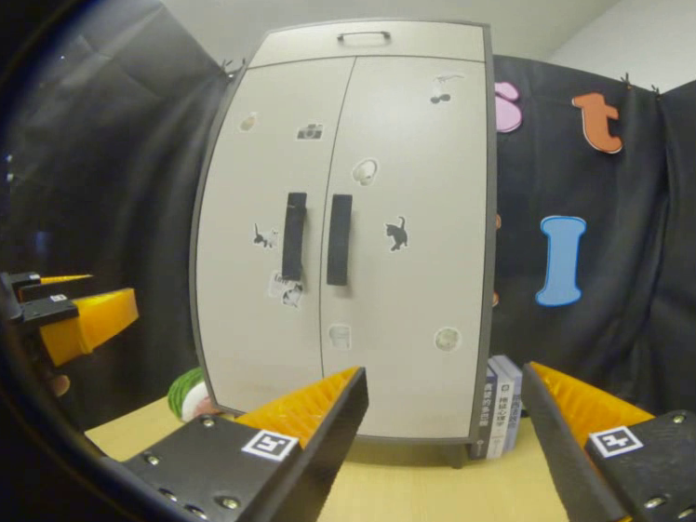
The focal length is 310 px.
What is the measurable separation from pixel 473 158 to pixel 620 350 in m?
0.935

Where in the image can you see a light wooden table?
(423, 499)

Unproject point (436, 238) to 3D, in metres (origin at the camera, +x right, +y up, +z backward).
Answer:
(0.134, 0.038, -0.435)

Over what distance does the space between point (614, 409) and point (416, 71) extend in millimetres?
602

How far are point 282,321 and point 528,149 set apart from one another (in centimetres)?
84.1

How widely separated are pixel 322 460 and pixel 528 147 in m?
0.951

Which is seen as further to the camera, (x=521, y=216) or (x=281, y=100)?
(x=521, y=216)

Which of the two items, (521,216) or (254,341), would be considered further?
(521,216)

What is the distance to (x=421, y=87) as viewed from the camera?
439 millimetres

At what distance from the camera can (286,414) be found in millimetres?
110

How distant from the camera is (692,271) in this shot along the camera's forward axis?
0.427 m

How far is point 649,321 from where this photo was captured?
59.7 cm

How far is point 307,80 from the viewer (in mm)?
490

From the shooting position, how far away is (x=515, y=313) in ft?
2.582

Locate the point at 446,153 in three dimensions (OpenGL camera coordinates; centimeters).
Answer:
(14.8, 19.7, -42.8)

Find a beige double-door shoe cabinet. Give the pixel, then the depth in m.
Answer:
[404, 294], 0.452 m

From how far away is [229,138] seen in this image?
52.6 centimetres

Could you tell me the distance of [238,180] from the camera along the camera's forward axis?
0.515m
